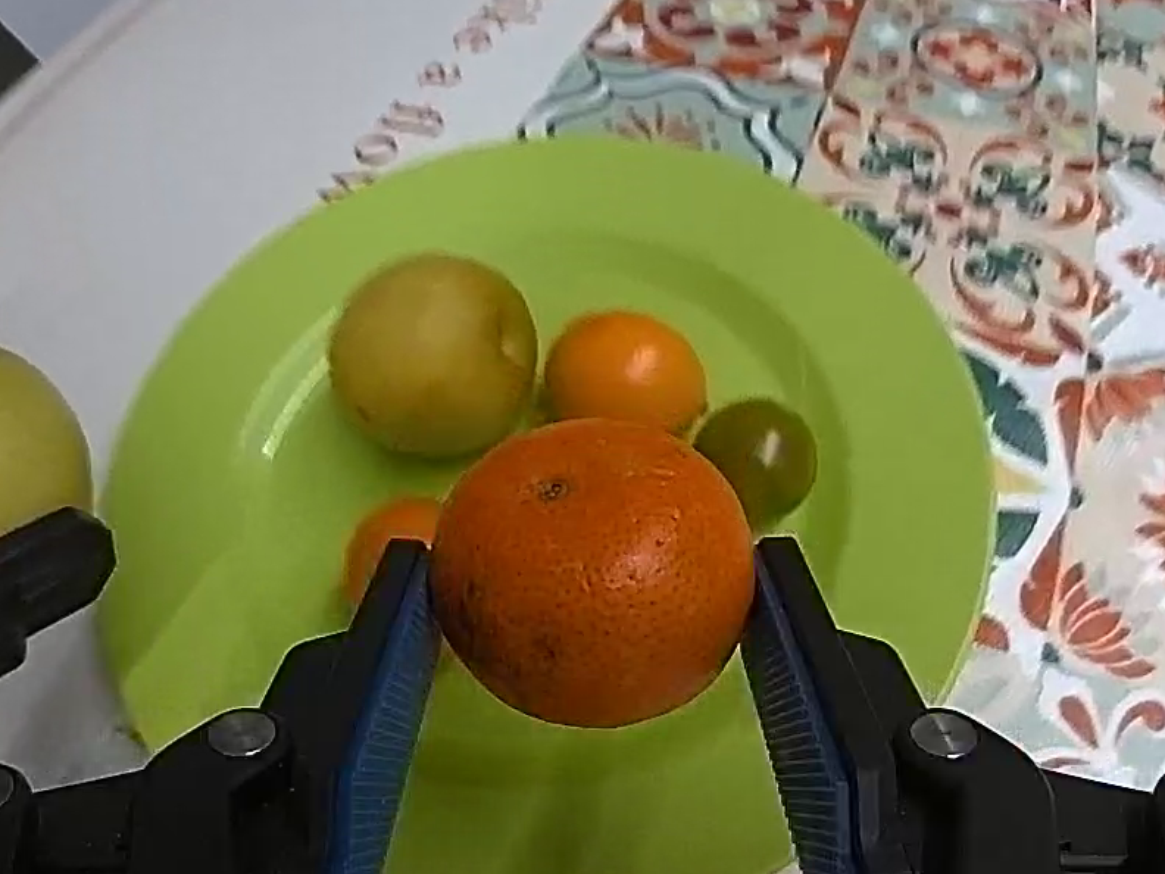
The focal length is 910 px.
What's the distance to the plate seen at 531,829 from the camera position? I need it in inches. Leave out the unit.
6.3
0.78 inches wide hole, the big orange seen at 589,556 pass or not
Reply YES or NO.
NO
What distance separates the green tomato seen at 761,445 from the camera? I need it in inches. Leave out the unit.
7.6
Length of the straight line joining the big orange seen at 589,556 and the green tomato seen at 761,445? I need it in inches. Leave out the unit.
4.0
